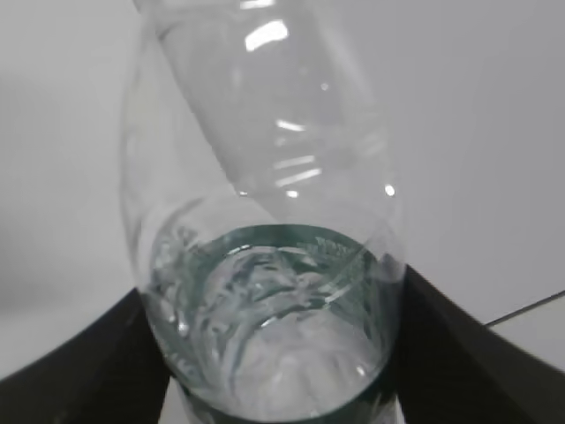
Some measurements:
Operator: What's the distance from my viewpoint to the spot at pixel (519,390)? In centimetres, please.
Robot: 6 centimeters.
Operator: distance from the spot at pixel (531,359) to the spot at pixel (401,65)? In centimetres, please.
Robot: 32 centimeters.
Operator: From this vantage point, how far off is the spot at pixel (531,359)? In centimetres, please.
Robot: 7 centimeters.
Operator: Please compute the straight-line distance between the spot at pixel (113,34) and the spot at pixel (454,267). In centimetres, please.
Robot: 35 centimeters.
